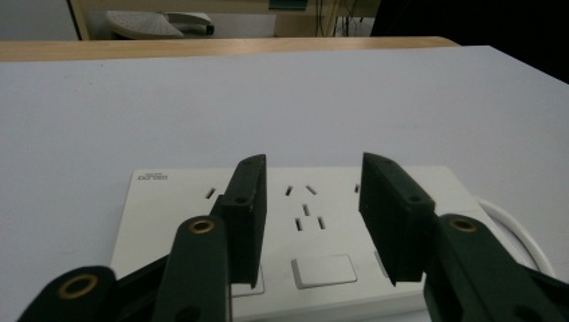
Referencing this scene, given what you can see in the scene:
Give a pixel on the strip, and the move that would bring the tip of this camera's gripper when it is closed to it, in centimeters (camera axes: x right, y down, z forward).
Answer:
(295, 235), offset (-0.4, 3.0, 3.4)

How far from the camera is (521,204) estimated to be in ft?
0.774

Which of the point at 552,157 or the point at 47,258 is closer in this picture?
the point at 47,258

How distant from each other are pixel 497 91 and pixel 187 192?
44.8 cm

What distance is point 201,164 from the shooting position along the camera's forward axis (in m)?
0.207

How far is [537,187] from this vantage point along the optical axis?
0.257 meters

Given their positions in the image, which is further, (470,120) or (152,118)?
(470,120)

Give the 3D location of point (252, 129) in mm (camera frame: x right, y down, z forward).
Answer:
(-27, -27, 247)

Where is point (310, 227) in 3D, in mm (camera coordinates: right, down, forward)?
(14, 35, 153)

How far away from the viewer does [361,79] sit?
14.02 inches

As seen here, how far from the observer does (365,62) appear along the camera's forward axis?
40.2 centimetres

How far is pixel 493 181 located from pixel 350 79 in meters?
0.183

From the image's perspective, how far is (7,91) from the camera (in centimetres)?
22.7

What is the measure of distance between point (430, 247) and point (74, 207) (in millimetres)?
181

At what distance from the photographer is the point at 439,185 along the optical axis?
7.77 inches

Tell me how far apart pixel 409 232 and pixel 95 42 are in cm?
41.8

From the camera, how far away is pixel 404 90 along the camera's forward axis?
356 mm

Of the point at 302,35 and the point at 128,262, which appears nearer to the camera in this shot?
the point at 128,262
